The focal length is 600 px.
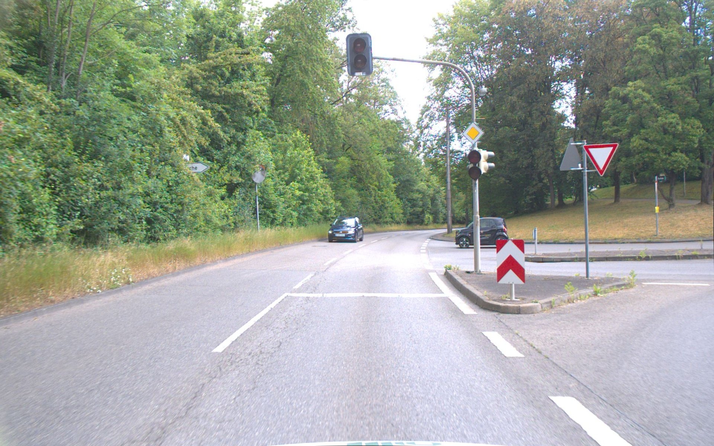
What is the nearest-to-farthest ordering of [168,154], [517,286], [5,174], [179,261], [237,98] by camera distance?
[5,174] → [517,286] → [179,261] → [168,154] → [237,98]

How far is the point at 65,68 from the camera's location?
49.8ft

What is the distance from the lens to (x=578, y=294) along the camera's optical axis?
11.5 metres

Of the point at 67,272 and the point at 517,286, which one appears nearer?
the point at 67,272

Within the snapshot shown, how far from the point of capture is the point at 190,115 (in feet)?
73.7

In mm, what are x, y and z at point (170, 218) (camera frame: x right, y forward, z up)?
(-5658, 17667, 30)

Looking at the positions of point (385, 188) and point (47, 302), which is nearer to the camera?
point (47, 302)

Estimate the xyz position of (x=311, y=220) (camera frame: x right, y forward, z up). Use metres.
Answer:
(-3.23, 37.59, -0.10)

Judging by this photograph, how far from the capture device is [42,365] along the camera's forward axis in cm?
628

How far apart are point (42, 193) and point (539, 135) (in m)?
43.3

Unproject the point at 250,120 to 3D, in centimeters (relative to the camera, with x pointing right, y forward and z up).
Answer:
(-507, 2715, 425)

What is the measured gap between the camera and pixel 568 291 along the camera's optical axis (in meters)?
11.8

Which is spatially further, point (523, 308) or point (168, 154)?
point (168, 154)

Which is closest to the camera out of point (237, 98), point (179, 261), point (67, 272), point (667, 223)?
point (67, 272)

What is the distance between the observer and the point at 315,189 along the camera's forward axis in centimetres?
3758

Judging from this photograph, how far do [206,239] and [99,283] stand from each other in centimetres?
788

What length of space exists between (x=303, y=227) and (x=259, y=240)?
11.9 meters

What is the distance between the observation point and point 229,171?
2672cm

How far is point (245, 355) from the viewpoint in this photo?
269 inches

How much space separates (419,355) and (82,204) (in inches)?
363

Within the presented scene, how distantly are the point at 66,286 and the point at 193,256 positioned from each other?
6.81 meters

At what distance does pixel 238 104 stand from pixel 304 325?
18.4 meters

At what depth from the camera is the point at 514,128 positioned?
164ft
